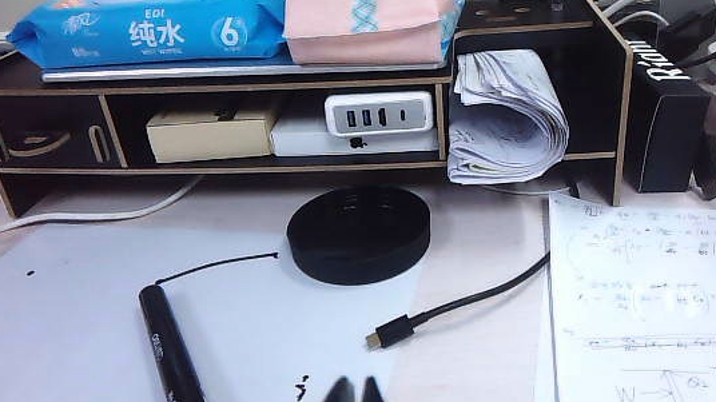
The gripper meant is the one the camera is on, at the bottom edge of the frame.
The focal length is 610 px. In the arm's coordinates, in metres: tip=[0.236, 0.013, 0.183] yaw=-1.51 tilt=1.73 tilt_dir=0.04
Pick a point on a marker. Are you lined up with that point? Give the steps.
Marker: at (179, 370)
Where the gripper would land, going straight down: below the image
Offset right in the image ≈ -0.127 m
Offset up in the image ≈ 0.171 m
Image right, in the arm's axes = (cos(yaw), sin(yaw)) = (cos(-1.51), sin(-1.51)) = (0.061, -0.998)
Image up, in the arm's axes = (-sin(yaw), cos(yaw)) = (0.998, 0.061)
Move = offset right * image right + offset up * image up = -0.127 * (0.061, -0.998) + 0.171 * (0.998, 0.061) = (0.163, 0.137) m
New position = tip + move = (0.236, 0.013) + (0.163, 0.137) = (0.399, 0.150) m
Distance to move = sqrt(0.163^2 + 0.137^2) = 0.213 m
Lined up (within 0.02 m)? 0.213 >= 0.02, so no
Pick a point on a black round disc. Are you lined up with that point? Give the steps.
Black round disc: at (357, 230)
Where the gripper would land, going straight down: below the image
Offset right in the image ≈ -0.048 m
Offset up in the image ≈ 0.295 m
Image right, in the arm's axes = (cos(yaw), sin(yaw)) = (cos(-1.51), sin(-1.51)) = (0.061, -0.998)
Image up, in the arm's axes = (-sin(yaw), cos(yaw)) = (0.998, 0.061)
Move = offset right * image right + offset up * image up = -0.048 * (0.061, -0.998) + 0.295 * (0.998, 0.061) = (0.291, 0.066) m
New position = tip + move = (0.236, 0.013) + (0.291, 0.066) = (0.527, 0.079) m
Distance to move = sqrt(0.291^2 + 0.066^2) = 0.298 m
Lined up (within 0.02 m)? 0.298 >= 0.02, so no
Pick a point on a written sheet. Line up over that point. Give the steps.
Written sheet: at (691, 337)
Where the gripper would land, going straight down: below the image
Offset right in the image ≈ 0.141 m
Offset up in the image ≈ 0.193 m
Image right, in the arm's axes = (cos(yaw), sin(yaw)) = (cos(-1.51), sin(-1.51)) = (0.061, -0.998)
Image up, in the arm's axes = (-sin(yaw), cos(yaw)) = (0.998, 0.061)
Move = offset right * image right + offset up * image up = 0.141 * (0.061, -0.998) + 0.193 * (0.998, 0.061) = (0.201, -0.129) m
New position = tip + move = (0.236, 0.013) + (0.201, -0.129) = (0.437, -0.116) m
Distance to move = sqrt(0.201^2 + (-0.129)^2) = 0.239 m
Lined up already (within 0.02 m)? 0.239 >= 0.02, so no
